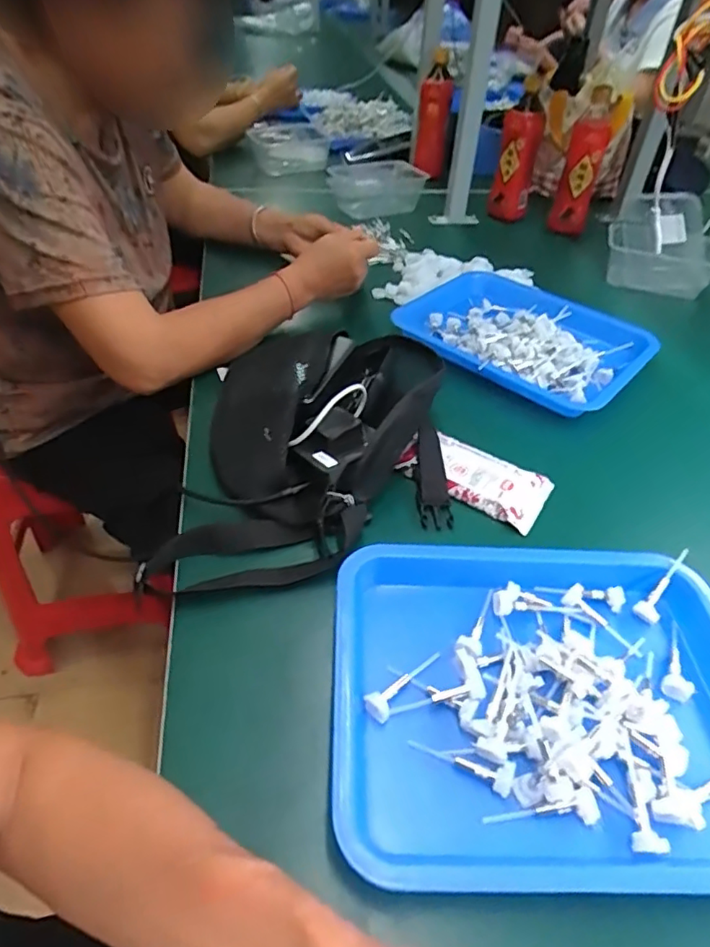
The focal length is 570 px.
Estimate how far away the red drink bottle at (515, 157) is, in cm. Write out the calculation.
Opposite edges: (535, 73), (505, 222)
Real span ≈ 27.0 cm
Span in pixels = √((535 − 505)² + (222 − 73)²) = 152 px
Distance = focal length × real span ÷ span in pixels = 570 × 27.0 ÷ 152 = 101.2 cm
